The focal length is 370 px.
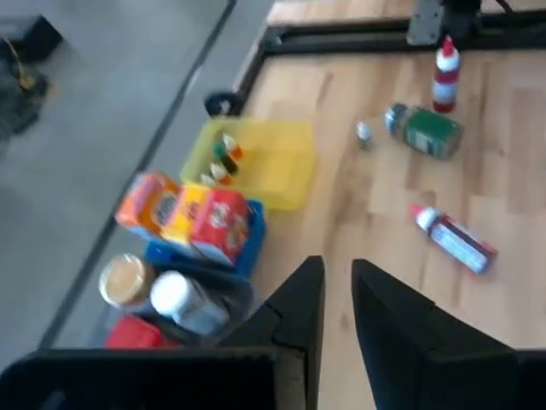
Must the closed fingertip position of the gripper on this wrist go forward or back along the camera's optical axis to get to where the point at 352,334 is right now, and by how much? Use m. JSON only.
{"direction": "forward", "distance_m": 0.328}

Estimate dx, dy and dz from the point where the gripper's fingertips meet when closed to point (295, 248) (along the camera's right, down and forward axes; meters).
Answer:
(0.013, 0.042, 0.411)

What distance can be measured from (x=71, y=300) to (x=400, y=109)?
1.718 meters

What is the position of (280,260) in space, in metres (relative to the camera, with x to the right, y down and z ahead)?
(0.012, 0.078, 0.519)

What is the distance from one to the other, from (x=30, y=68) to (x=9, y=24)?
387 millimetres

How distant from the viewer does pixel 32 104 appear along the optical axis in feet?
8.630

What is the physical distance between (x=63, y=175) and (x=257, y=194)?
6.755ft

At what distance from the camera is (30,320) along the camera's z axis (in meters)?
1.743

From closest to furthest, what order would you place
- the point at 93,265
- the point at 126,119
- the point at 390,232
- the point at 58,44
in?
the point at 390,232 → the point at 93,265 → the point at 126,119 → the point at 58,44

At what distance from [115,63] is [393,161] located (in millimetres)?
2639

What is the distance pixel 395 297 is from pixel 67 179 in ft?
7.932

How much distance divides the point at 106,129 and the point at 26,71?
3.605ft

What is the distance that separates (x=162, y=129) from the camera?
7.021ft

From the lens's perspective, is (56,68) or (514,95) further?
(56,68)

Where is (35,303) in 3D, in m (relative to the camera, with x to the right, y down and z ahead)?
(-1.091, 0.456, 1.782)

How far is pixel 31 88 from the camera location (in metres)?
2.729

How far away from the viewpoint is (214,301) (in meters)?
0.463

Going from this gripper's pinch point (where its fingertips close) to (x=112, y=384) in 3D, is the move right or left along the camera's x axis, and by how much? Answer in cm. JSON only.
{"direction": "left", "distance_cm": 3.5}

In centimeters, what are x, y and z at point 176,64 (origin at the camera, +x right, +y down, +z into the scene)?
(-60.9, -90.1, 242.1)

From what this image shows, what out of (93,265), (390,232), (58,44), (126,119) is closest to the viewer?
(390,232)

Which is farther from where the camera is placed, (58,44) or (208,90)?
(58,44)

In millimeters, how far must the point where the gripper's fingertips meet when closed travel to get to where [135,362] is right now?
79

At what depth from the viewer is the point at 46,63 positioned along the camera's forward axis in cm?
297.1

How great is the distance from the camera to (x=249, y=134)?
0.611m

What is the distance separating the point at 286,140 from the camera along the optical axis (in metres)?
0.592

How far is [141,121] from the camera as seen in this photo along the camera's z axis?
2240 mm

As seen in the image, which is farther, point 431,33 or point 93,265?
point 93,265
